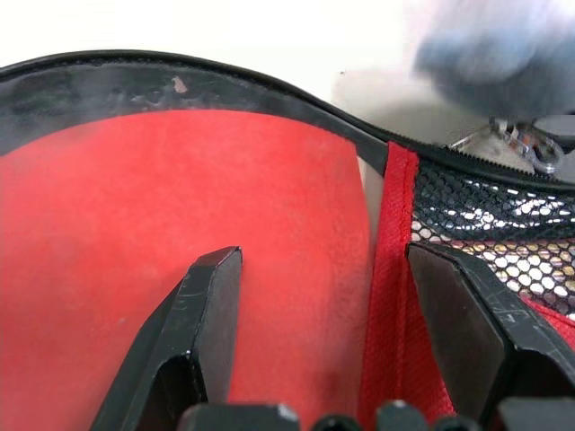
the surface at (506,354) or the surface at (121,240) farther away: the surface at (121,240)
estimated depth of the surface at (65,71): 13 cm
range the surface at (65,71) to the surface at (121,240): 8 cm
